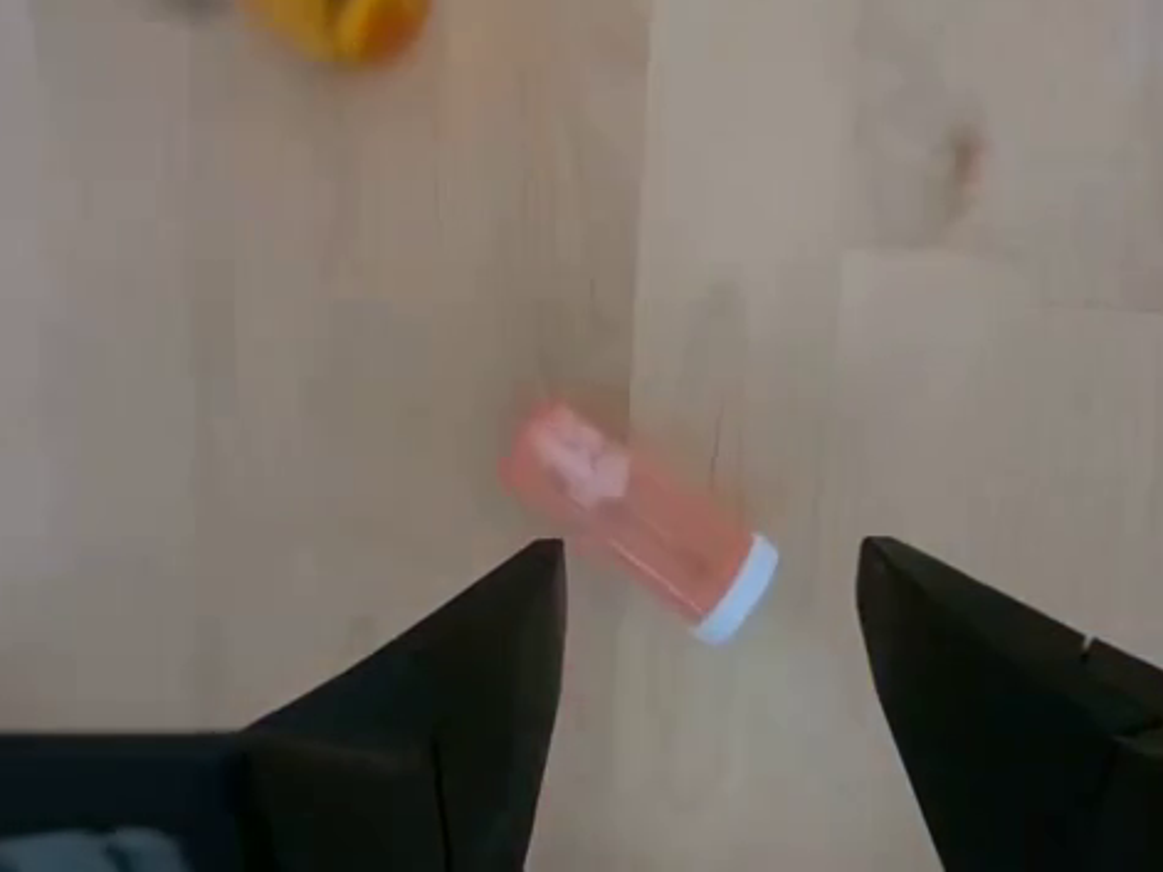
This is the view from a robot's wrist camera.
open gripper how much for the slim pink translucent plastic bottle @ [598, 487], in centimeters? I'd say 2.2 centimeters.
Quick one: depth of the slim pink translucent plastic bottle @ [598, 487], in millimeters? It's roughly 185 millimeters from the lens.
